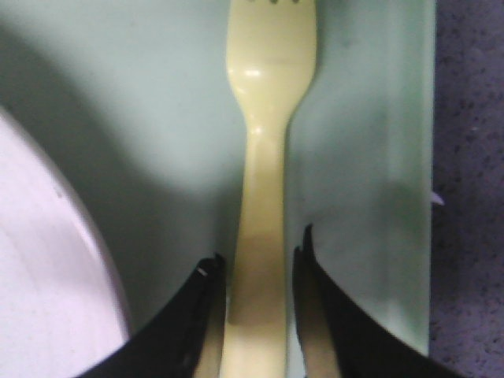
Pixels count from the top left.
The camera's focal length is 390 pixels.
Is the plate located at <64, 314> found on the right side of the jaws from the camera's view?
no
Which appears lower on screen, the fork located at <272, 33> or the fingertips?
the fingertips
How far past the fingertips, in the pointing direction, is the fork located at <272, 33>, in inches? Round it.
approx. 1 inch
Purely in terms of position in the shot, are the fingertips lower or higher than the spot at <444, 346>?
higher
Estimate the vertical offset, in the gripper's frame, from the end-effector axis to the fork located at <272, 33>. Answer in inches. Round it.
up: 3 inches
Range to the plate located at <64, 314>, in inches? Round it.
approx. 5 inches
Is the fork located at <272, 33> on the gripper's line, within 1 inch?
no
